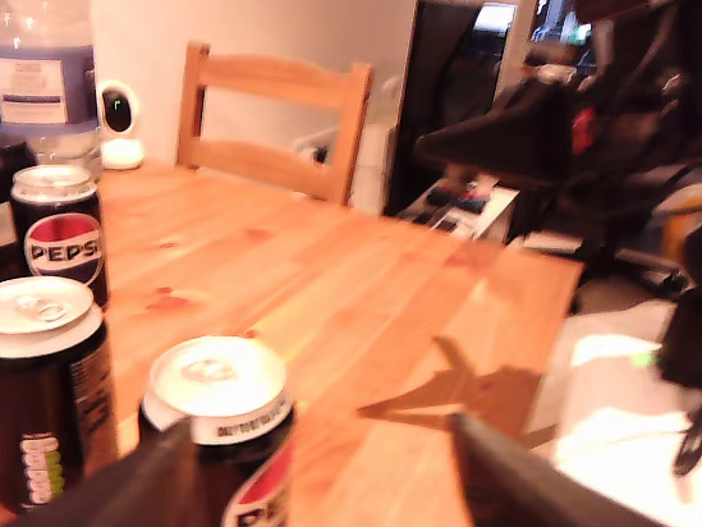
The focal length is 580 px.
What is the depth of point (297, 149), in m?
1.543
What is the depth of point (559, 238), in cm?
293.8
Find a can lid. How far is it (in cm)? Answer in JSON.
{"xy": [223, 381], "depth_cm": 23.3}
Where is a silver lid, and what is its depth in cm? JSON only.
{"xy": [58, 182], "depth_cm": 44.0}
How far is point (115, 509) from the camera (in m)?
0.092
